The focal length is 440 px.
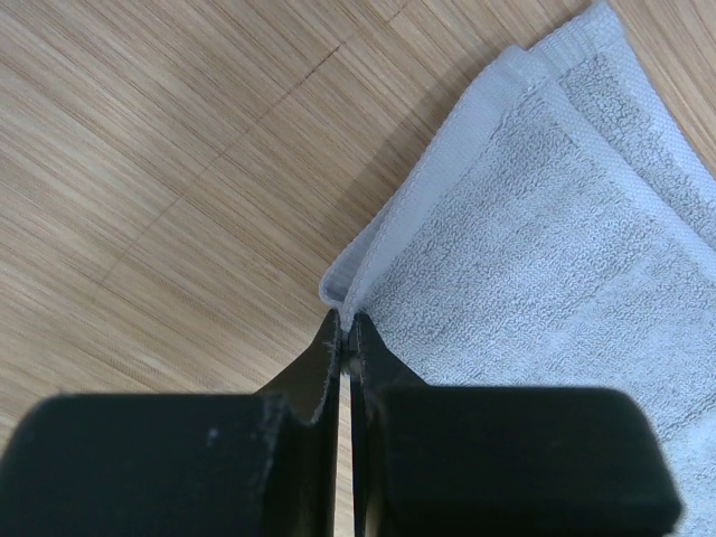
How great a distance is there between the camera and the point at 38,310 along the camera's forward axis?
13.7 cm

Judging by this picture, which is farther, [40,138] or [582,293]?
[582,293]

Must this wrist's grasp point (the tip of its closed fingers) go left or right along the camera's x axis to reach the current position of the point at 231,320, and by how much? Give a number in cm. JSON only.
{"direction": "left", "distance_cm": 4.0}

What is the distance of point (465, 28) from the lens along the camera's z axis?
0.13 metres

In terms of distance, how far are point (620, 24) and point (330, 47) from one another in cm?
8.6

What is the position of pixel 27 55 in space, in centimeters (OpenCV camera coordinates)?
(-8.7, -5.6, 11.3)

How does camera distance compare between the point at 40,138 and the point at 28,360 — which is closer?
the point at 40,138

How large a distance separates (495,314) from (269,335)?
0.261ft

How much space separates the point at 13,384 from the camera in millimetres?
144

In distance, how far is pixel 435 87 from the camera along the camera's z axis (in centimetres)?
13.1

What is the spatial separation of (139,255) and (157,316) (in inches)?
0.82

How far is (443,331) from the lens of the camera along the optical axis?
6.15 inches

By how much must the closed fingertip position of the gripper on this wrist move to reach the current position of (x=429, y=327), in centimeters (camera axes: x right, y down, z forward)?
(2.8, 0.2, 0.6)

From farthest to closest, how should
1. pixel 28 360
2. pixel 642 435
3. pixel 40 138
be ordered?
pixel 28 360, pixel 40 138, pixel 642 435

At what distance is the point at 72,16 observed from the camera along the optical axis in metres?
0.11

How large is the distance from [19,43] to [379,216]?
107 mm

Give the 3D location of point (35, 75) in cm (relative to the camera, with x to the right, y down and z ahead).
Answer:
(-8.6, -5.2, 11.5)

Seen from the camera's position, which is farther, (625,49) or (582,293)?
(582,293)

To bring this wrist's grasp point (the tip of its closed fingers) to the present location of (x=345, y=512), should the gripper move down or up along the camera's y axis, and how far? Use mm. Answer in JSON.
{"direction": "down", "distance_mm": 84}

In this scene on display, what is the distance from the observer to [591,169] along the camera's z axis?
14.2cm

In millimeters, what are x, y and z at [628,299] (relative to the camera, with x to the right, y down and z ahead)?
(99, 10, 160)

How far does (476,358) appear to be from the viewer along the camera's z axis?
0.16m

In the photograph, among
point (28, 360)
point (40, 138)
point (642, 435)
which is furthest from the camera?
point (28, 360)

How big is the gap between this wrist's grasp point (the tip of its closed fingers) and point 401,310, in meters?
0.02

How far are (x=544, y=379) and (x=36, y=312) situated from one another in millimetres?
178

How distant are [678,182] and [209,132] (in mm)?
154

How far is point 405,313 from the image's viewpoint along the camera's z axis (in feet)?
0.50
